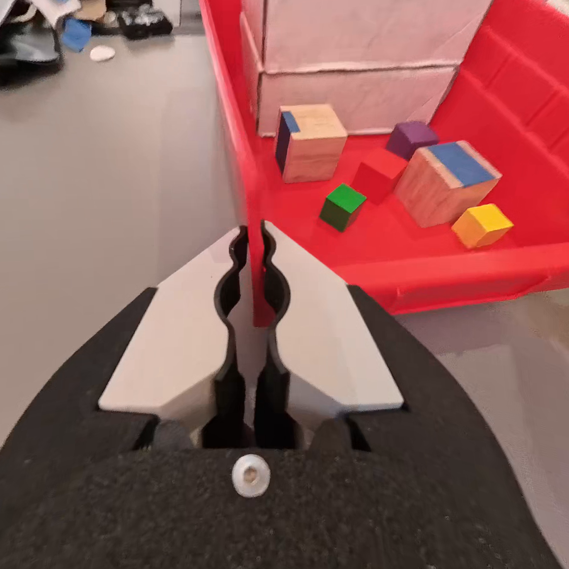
Looking at this photo, what's the depth of pixel column 101, row 412? Tell me briefly.
Pixel column 101, row 412 appears at a camera distance of 62 mm.
Looking at this photo, what's the depth of pixel column 10, row 320? Tell me briefly.
Pixel column 10, row 320 appears at a camera distance of 171 mm.
Looking at this photo, what's the depth of pixel column 531, row 397? Tell me briefly.
Pixel column 531, row 397 appears at a camera distance of 192 mm.
Looking at this photo, what's the depth of pixel column 462, row 406? Tell me briefly.
Pixel column 462, row 406 appears at a camera distance of 70 mm.
Looking at this photo, what's the depth of pixel column 244, row 378? Tell me briefly.
Pixel column 244, row 378 appears at a camera distance of 175 mm.
Looking at this photo, what's the depth of pixel column 379, row 290? Tell me briefly.
Pixel column 379, row 290 appears at a camera distance of 142 mm.
